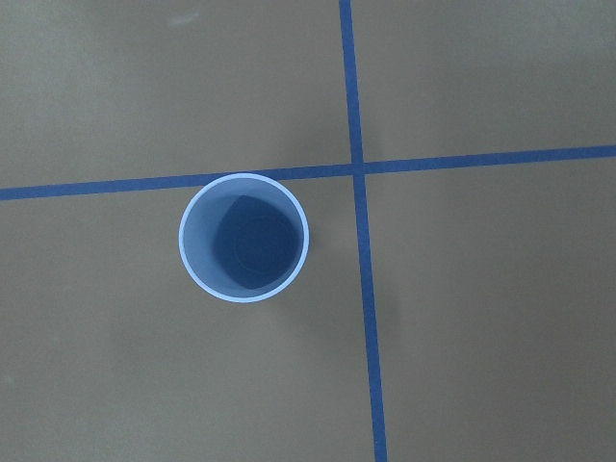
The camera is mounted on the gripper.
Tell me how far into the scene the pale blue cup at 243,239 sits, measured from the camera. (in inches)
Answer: 14 in or so.
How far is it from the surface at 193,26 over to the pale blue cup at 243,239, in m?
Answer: ~0.19 m
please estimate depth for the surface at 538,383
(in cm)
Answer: Around 36 cm.
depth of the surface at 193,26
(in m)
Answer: 0.38 m.
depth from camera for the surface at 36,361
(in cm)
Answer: Looks like 37 cm.
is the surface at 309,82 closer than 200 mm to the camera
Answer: Nope.
